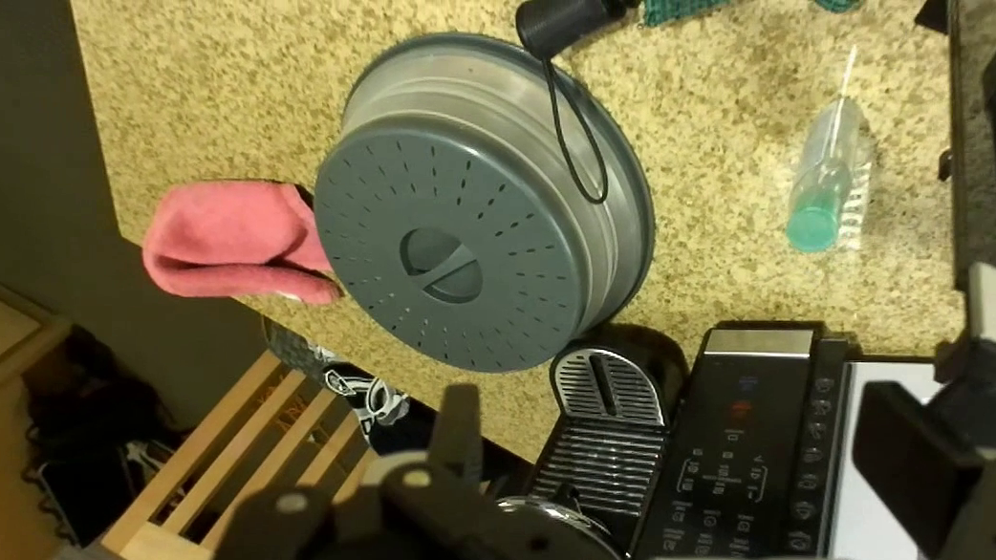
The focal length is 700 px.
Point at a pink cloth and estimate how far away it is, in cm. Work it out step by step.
Location: (231, 237)
Endpoints: (240, 294), (246, 181)
Size in the image = sqrt((246 - 240)^2 + (294 - 181)^2) = 113 px
Actual size ≈ 11.0 cm
Depth = focal length * actual size / size in the image = 700 * 11.0 / 113 = 68.1 cm
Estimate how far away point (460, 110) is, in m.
0.432
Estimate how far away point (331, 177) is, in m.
0.481
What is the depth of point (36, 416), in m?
3.125
